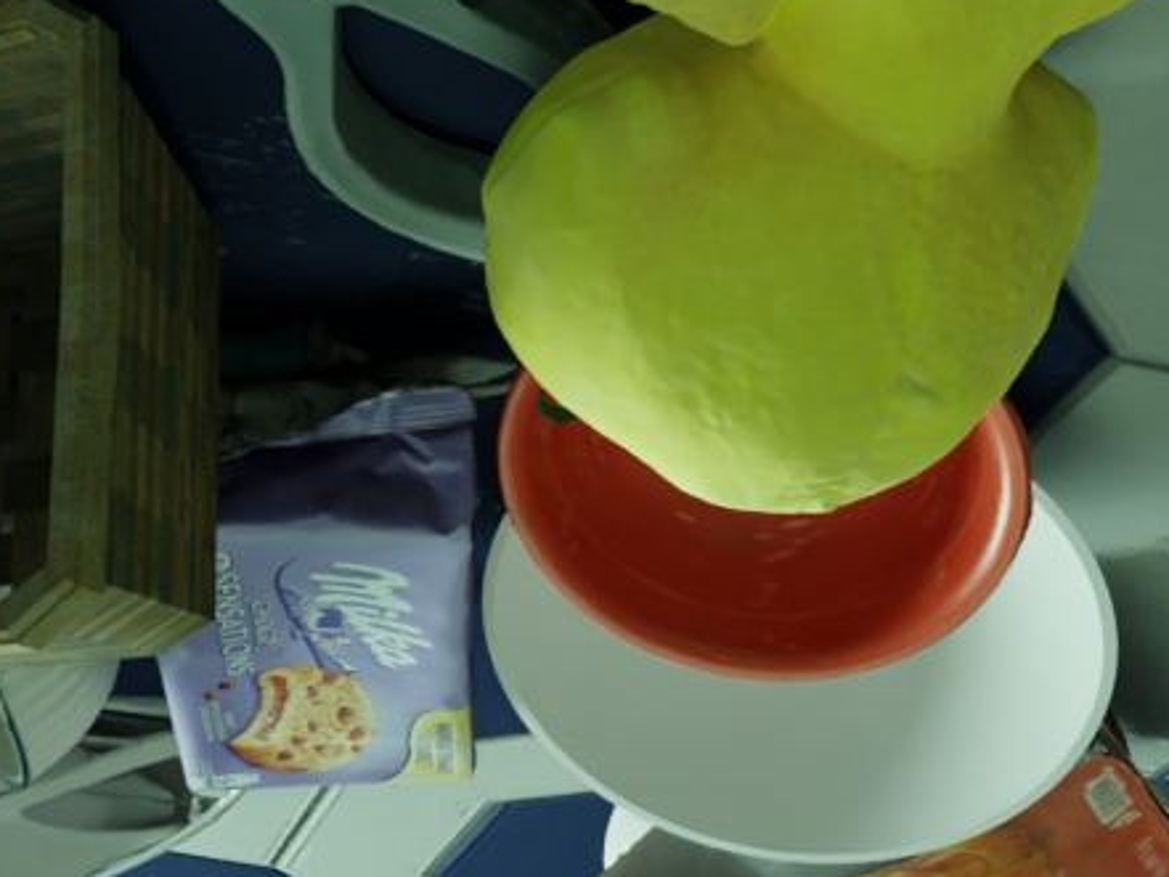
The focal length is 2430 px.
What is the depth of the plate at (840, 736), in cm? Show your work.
Opposite edges: (509, 701), (1119, 661)
Physical size ≈ 17.5 cm
Size in pixels = √((1119 − 509)² + (701 − 661)²) = 611 px
Distance from the camera = focal length × physical size / size in pixels = 2430 × 17.5 / 611 = 69.6 cm
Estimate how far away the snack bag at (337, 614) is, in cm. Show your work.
Opposite edges: (376, 396), (374, 784)
Physical size ≈ 11.2 cm
Size in pixels = √((376 − 374)² + (784 − 396)²) = 388 px
Distance from the camera = focal length × physical size / size in pixels = 2430 × 11.2 / 388 = 70.1 cm
